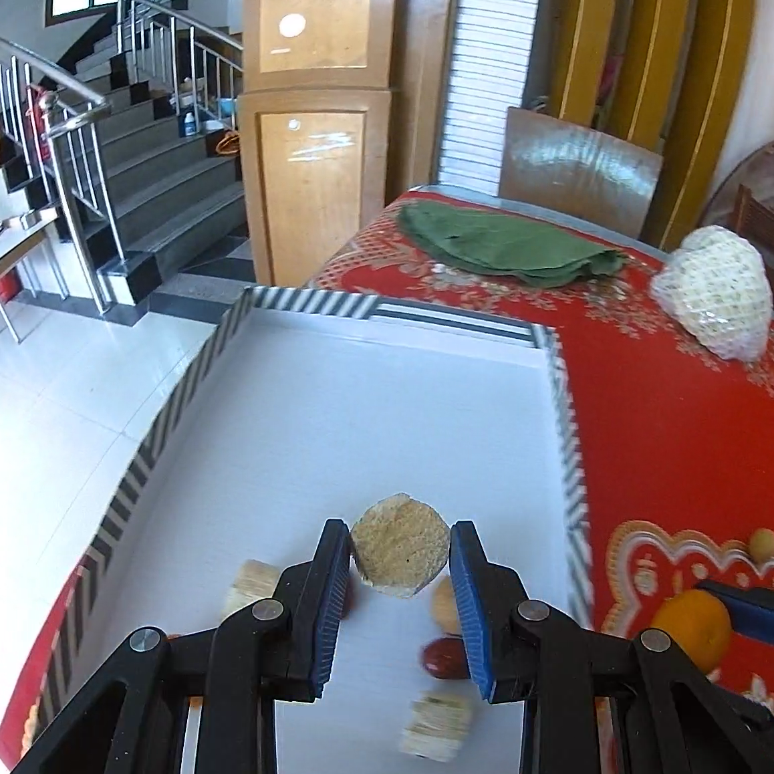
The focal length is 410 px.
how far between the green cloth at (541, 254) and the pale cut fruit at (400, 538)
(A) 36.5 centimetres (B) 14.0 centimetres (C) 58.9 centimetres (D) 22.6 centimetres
A
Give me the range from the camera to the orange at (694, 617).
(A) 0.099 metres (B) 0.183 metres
A
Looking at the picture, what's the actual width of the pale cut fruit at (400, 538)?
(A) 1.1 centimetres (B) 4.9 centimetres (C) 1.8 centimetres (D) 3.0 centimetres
D
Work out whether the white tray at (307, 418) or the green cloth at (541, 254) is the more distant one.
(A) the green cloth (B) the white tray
A
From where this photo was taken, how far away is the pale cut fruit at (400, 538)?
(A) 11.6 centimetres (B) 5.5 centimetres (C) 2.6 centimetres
A
